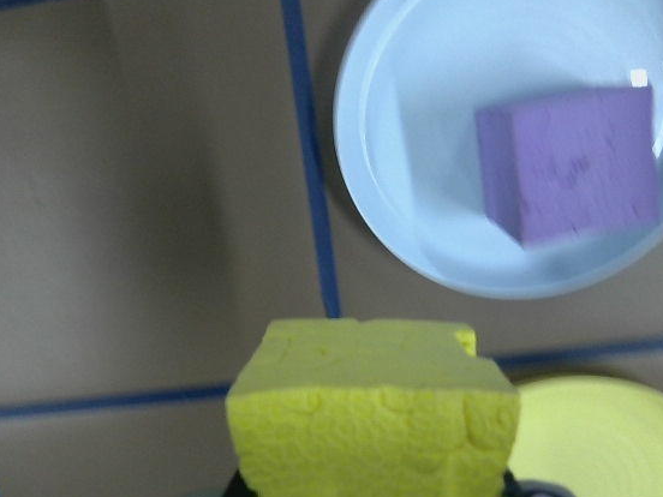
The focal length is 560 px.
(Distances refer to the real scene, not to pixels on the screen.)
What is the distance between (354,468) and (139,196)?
0.24 meters

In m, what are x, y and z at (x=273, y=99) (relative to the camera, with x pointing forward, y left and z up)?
(0.295, 0.031, 0.079)

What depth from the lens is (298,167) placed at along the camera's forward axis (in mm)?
304

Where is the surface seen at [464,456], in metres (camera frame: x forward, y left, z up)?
(0.110, -0.026, -0.041)

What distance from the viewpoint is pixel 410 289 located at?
319 millimetres

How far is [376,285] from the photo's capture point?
0.32m

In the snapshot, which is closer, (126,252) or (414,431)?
(414,431)

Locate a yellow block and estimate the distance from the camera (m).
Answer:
(371, 429), 0.109 m

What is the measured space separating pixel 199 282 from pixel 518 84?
0.20 metres

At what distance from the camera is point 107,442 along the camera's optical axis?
353mm

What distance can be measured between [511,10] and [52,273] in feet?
0.95

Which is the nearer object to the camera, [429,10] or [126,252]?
[429,10]

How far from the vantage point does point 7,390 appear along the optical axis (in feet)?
1.14

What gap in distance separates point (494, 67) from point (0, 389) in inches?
13.76

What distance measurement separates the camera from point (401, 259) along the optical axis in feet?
0.98

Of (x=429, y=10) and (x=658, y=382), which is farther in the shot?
(x=658, y=382)

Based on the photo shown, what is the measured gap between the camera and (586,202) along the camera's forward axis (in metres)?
0.24

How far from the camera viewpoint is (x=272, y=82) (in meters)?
0.29
